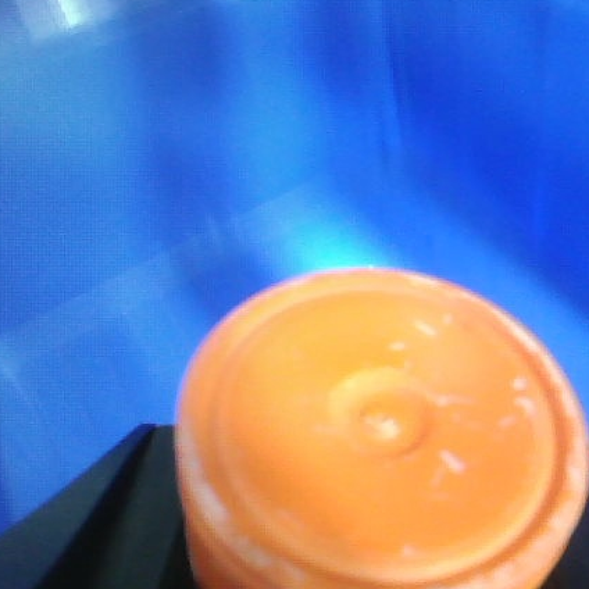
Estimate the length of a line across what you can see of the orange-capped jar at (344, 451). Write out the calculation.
True size ≈ 4.7 cm
Edge pixels: (177, 451), (588, 451)
Size in the image = 588 - 177 = 411 px
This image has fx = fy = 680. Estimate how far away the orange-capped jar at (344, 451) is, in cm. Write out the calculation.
Depth = focal length · true size / size in the image = 680 · 4.7 / 411 = 7.8 cm
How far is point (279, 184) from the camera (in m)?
0.415
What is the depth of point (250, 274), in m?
0.392
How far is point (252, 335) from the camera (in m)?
0.089
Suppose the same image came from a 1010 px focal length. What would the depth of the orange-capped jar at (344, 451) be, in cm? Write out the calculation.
Depth = focal length · true size / size in the image = 1010 · 4.7 / 411 = 11.5 cm
